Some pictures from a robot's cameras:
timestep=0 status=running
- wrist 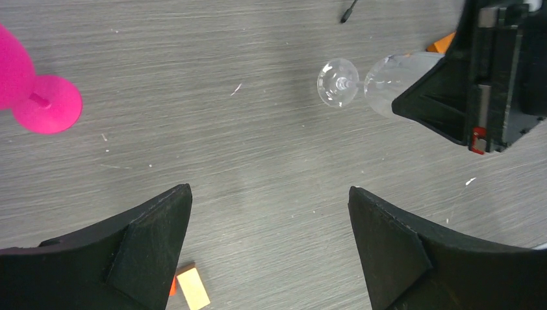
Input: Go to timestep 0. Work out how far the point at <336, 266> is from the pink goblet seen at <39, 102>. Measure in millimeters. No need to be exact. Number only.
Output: 449
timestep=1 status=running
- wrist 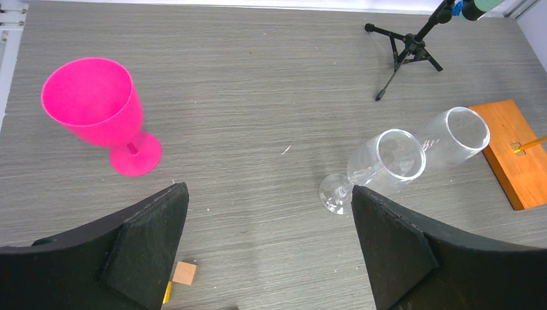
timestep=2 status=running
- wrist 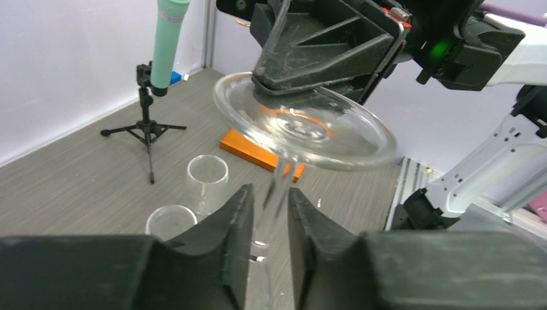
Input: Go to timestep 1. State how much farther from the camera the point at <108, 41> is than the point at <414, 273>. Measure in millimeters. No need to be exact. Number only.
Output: 417
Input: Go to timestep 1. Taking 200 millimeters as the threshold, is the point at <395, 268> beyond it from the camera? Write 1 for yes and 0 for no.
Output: 0
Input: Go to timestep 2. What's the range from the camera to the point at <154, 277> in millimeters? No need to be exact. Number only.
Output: 38
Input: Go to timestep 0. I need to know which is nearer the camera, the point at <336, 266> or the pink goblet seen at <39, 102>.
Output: pink goblet seen at <39, 102>
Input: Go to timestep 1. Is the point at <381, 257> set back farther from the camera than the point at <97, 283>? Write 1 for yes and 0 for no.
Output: 1
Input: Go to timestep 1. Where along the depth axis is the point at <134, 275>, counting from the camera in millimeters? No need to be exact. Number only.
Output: 93
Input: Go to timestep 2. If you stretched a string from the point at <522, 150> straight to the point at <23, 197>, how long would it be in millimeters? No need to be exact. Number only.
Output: 825
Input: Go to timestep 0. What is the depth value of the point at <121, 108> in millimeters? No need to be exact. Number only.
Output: 368
